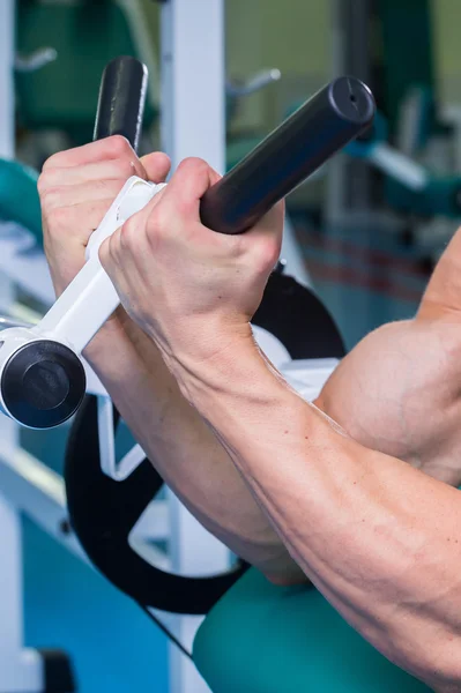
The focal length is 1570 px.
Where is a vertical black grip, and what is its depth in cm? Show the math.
Pixel: (288, 156)
Opposite edges: (207, 225), (366, 87)
Apparent span = sqrt((366 - 207)^2 + (225 - 87)^2) = 211 px
Actual span: about 14.0 cm
Depth = focal length * actual span / apparent span = 1570 * 14.0 / 211 = 104.2 cm
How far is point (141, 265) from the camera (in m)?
1.176
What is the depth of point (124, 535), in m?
1.556
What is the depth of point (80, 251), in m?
1.318
